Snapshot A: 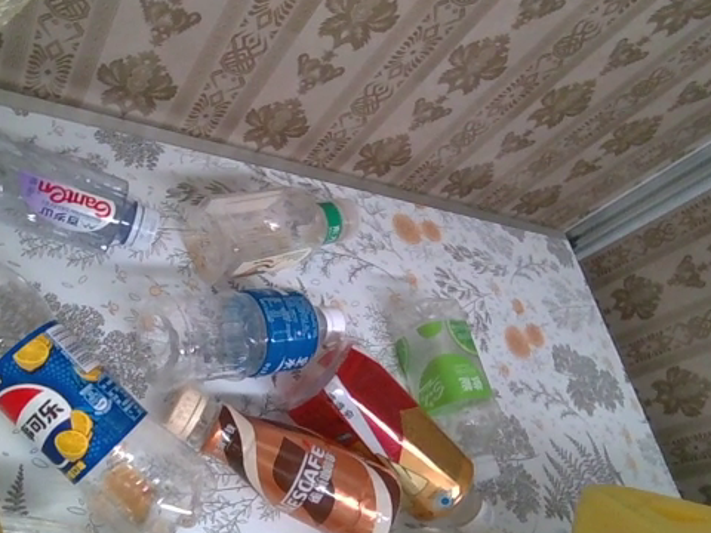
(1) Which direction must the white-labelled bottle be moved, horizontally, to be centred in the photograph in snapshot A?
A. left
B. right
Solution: B. right
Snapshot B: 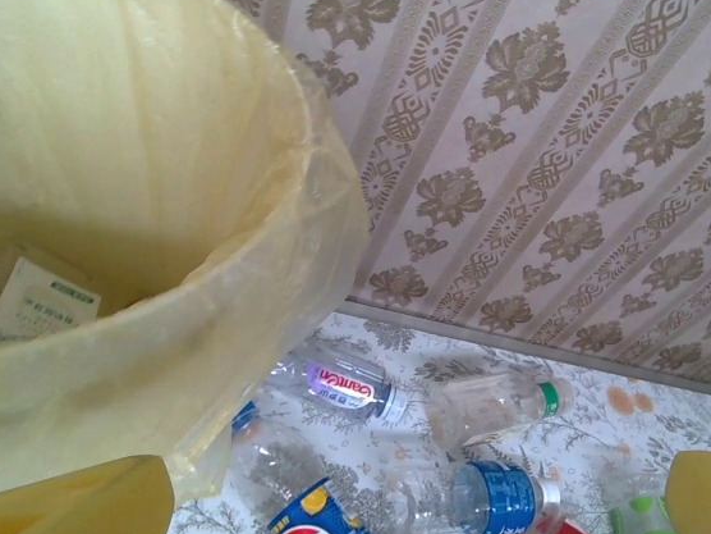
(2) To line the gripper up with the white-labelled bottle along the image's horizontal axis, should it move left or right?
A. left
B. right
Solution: B. right
